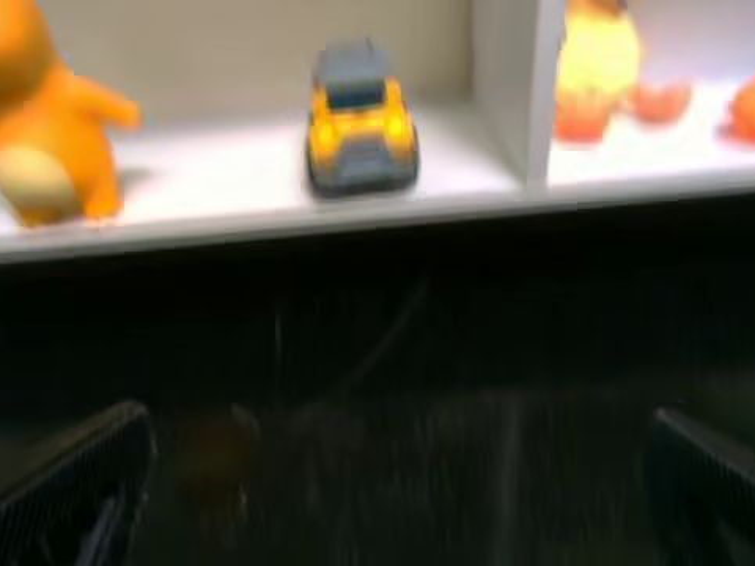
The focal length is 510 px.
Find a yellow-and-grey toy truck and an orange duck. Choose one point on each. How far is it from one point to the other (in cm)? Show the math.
Yellow-and-grey toy truck: pixel (362, 135), depth ≈ 27.1 cm
Orange duck: pixel (14, 110), depth ≈ 26.7 cm
Difference in the image plane ≈ 18.4 cm
Depth difference = 27.1 - 26.7 = 0.4 cm
Straight-line distance = √(difference in the image plane² + depth difference²) = √(18.4² + 0.4²) = 18.4 cm
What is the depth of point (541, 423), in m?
0.28
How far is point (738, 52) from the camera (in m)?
0.38
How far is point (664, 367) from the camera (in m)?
0.30
